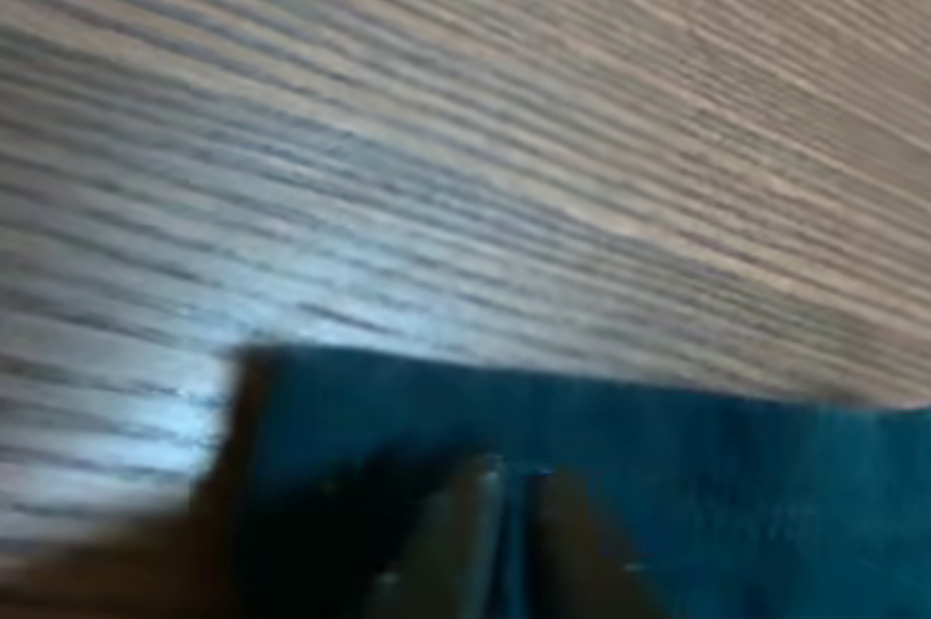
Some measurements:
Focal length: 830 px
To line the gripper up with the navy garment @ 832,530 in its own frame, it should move 0.055 m to the right and 0.043 m down.
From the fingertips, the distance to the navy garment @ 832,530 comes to 0.077 m.
